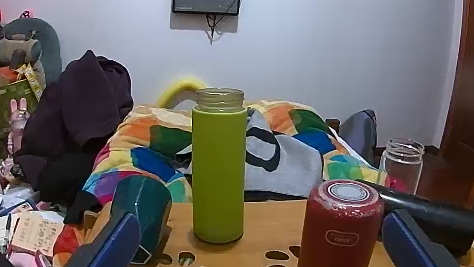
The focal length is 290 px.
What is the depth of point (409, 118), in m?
2.295
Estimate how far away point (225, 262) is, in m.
0.307
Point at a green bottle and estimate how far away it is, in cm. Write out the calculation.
Location: (218, 112)
Endpoints: (192, 165), (244, 165)
Apparent span = 244 - 192 = 52 px
Real span: about 6.0 cm
Distance = focal length * real span / apparent span = 290 * 6.0 / 52 = 33.5 cm
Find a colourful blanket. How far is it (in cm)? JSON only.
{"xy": [148, 142], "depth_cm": 82.9}
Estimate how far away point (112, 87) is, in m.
0.925
